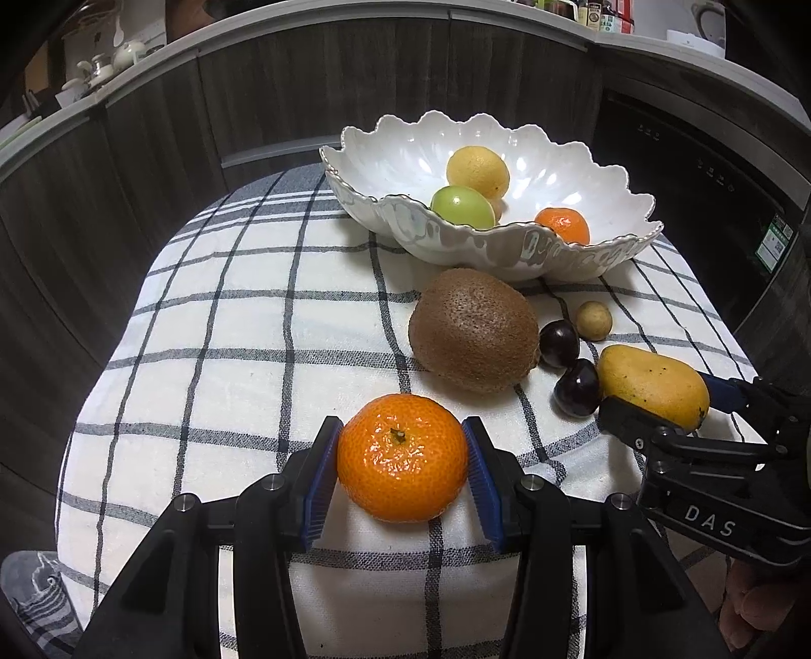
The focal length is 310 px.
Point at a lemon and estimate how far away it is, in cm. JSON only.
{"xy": [477, 168], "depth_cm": 22.2}
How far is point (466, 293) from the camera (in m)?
0.132
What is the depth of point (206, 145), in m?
0.572
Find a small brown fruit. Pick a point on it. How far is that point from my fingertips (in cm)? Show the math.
Where the fingertips would meet: at (401, 425), depth ≈ 13.1 cm
Small brown fruit: at (471, 328), depth ≈ 12.6 cm
Forward = object depth - fingertip depth = 12.6 - 13.1 = -0.5 cm
Right of the fingertips ≈ 2.9 cm
Down from the fingertips ≈ -4.2 cm
Distance = √(forward² + right² + down²) = √((-0.5)² + 2.9² + (-4.2)²) = 5.1 cm
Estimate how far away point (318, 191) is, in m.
0.302
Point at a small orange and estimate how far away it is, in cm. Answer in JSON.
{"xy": [404, 449], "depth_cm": 9.1}
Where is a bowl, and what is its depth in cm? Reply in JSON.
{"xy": [384, 175], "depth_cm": 27.2}
